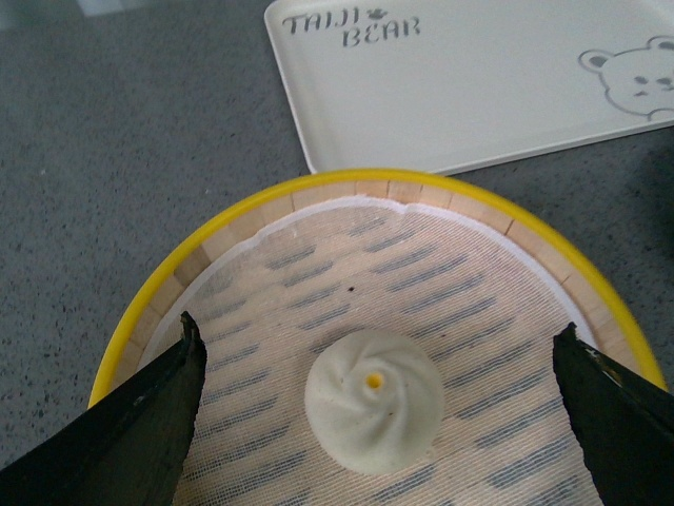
Question: Jaw opening for the bun? (in centimetres)
Answer: 5.5

